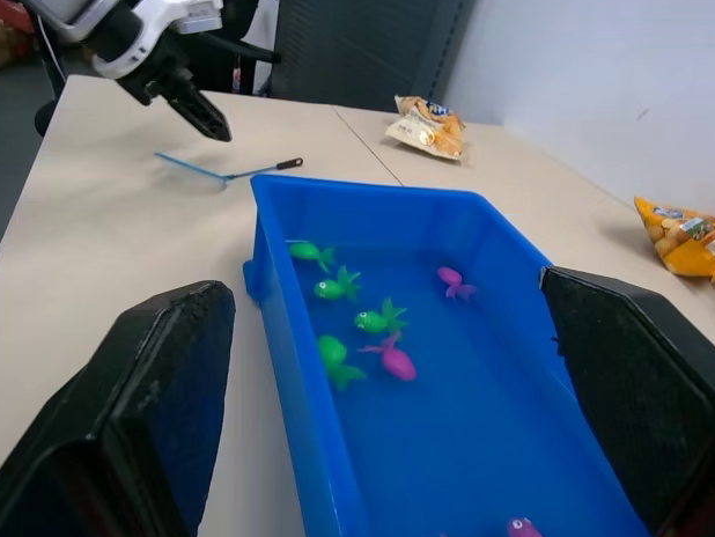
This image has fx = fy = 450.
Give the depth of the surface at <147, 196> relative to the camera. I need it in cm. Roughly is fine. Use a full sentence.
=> In this image, the depth of the surface at <147, 196> is roughly 39 cm.
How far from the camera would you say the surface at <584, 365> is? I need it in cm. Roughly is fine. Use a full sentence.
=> Measured from the camera, the surface at <584, 365> is 8 cm away.
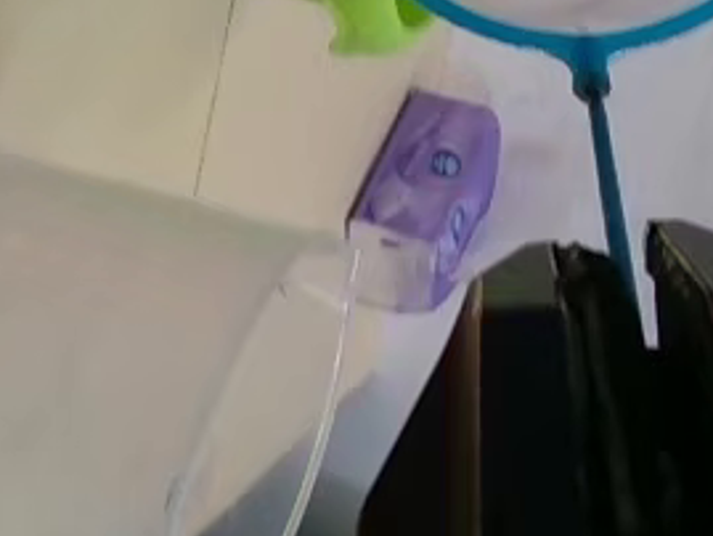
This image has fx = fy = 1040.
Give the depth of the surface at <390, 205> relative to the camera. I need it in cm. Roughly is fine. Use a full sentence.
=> In this image, the depth of the surface at <390, 205> is roughly 54 cm.
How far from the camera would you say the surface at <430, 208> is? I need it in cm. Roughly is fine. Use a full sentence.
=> Measured from the camera, the surface at <430, 208> is 53 cm away.
